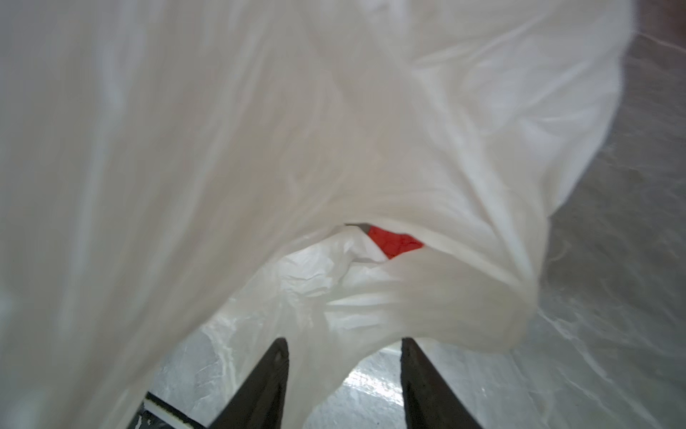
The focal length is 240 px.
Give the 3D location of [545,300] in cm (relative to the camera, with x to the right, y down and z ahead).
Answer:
(17.8, 7.0, 20.9)

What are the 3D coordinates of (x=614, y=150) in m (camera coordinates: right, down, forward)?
(0.242, -0.053, 0.212)

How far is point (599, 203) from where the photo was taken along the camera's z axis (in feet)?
0.688

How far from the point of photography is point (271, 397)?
74mm

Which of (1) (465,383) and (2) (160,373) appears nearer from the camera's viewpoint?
(1) (465,383)

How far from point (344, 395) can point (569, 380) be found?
0.194m

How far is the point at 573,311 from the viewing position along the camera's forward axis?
0.662 ft

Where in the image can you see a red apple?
(394, 241)

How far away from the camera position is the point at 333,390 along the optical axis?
9.37 inches

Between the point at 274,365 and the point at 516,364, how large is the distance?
22.8 centimetres

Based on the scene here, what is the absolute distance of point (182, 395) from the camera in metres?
0.305

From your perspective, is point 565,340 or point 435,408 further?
point 565,340

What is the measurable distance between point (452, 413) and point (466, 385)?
201 mm

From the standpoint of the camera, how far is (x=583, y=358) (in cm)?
19.4

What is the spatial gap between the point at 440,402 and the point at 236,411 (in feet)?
0.173

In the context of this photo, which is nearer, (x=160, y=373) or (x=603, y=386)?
(x=603, y=386)

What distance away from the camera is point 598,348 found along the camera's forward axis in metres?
0.193

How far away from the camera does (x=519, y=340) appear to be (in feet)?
0.687
